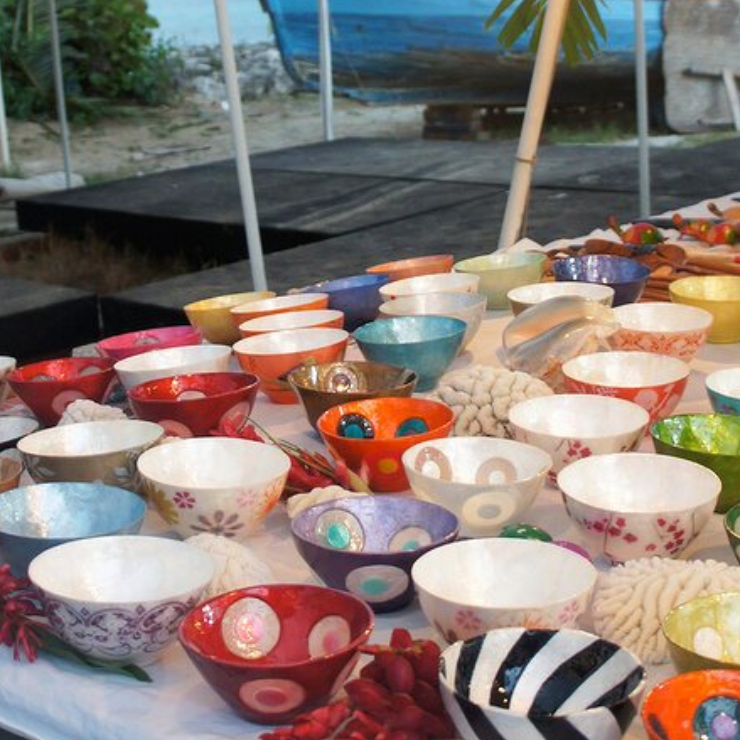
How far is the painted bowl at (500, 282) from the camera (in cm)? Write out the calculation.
Endpoints: (454, 267), (545, 267)
True span ≈ 14.0 cm
Span in pixels = 545 - 454 = 91 px
Focal length ≈ 1270 px
Depth = focal length * true span / span in pixels = 1270 * 14.0 / 91 = 195.4 cm
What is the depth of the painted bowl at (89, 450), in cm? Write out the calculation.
Endpoints: (18, 443), (142, 454)
True span ≈ 11.8 cm
Span in pixels = sqrt((142 - 18)^2 + (454 - 443)^2) = 124 px
Depth = focal length * true span / span in pixels = 1270 * 11.8 / 124 = 120.9 cm
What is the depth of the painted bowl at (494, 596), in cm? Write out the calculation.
Endpoints: (416, 596), (598, 573)
True span ≈ 13.8 cm
Span in pixels = sqrt((598 - 416)^2 + (596 - 573)^2) = 183 px
Depth = focal length * true span / span in pixels = 1270 * 13.8 / 183 = 95.8 cm
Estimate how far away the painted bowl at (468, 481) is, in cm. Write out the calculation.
Endpoints: (403, 466), (550, 466)
True span ≈ 12.6 cm
Span in pixels = 550 - 403 = 147 px
Depth = focal length * true span / span in pixels = 1270 * 12.6 / 147 = 108.9 cm
